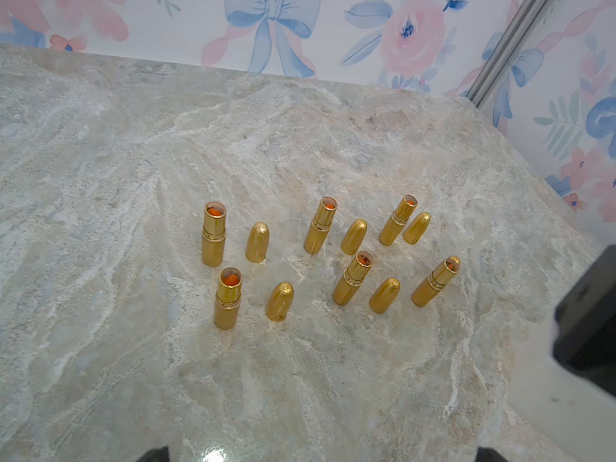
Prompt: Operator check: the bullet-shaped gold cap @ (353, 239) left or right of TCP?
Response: right

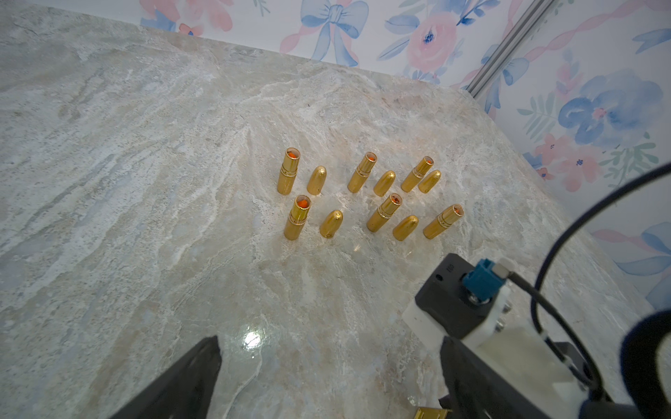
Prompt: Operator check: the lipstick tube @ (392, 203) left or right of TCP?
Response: right

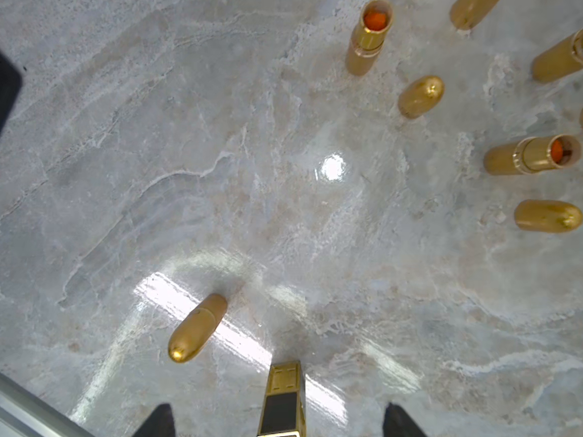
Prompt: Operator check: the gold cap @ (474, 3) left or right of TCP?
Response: right

